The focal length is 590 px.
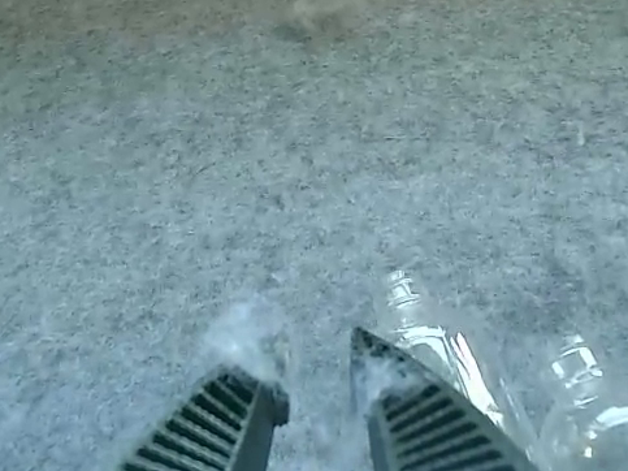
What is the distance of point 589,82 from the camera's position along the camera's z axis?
10.93 inches

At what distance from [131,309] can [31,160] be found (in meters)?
0.11

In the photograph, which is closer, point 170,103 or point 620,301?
point 620,301

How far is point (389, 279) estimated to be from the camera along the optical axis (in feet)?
0.73

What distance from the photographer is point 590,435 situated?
6.97 inches

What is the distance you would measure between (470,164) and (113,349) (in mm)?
163

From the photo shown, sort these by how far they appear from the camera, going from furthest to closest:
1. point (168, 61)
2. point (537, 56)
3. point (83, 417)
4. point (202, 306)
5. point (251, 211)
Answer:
point (168, 61) → point (537, 56) → point (251, 211) → point (202, 306) → point (83, 417)

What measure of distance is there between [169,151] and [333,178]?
82 millimetres

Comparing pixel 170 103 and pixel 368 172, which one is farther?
pixel 170 103

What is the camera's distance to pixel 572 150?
0.25 metres

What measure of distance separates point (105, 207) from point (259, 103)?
9.1 centimetres

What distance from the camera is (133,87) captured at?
0.32 meters

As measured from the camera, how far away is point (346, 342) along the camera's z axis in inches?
8.15

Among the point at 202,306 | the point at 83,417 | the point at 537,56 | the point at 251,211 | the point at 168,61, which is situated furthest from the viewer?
the point at 168,61

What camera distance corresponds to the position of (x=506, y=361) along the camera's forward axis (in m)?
0.20

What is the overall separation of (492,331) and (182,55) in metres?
0.23

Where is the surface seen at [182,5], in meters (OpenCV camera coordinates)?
(-0.080, -0.139, 0.363)

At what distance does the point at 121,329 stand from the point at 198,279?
0.112 ft

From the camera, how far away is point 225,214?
0.25 m

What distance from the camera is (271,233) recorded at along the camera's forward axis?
0.24 metres

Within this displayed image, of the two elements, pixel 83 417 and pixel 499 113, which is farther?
pixel 499 113

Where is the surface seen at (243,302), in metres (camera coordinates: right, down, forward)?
(-0.027, 0.026, 0.223)

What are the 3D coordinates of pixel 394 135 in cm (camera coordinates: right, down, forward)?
(3.7, -4.6, 27.1)
